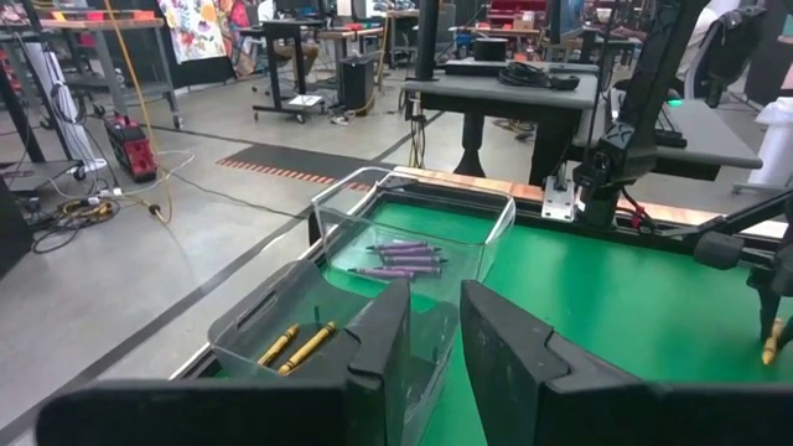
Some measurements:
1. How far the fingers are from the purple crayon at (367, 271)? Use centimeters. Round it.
44
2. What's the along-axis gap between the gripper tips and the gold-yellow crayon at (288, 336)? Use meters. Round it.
0.27
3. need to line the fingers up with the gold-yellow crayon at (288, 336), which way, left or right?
left
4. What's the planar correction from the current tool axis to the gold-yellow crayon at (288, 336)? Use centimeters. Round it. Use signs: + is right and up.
-13, -20
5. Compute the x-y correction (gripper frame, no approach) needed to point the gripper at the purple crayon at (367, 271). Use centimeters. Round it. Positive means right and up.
-6, -19
